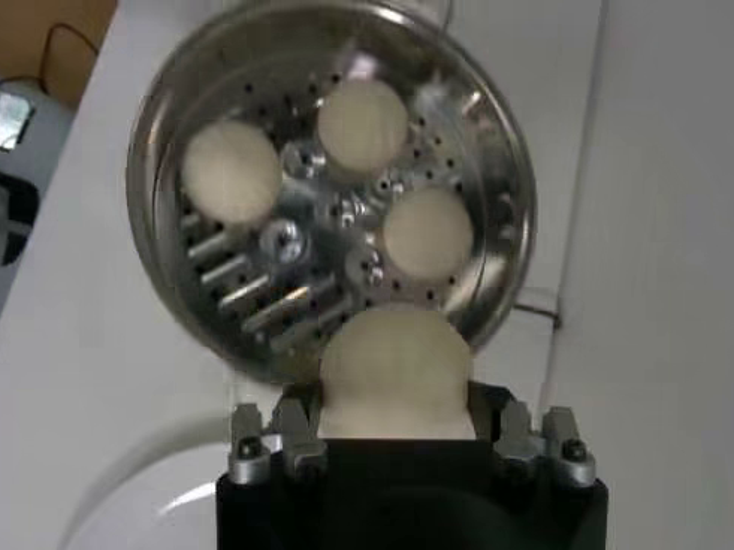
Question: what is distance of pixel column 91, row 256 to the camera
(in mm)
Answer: 497 mm

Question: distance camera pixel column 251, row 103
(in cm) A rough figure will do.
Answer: 41 cm

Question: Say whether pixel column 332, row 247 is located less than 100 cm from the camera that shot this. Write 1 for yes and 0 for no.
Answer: 1

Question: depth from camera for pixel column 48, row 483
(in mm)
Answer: 459 mm

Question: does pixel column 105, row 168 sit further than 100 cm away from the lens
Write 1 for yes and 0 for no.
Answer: 0

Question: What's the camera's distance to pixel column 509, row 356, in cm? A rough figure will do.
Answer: 59 cm

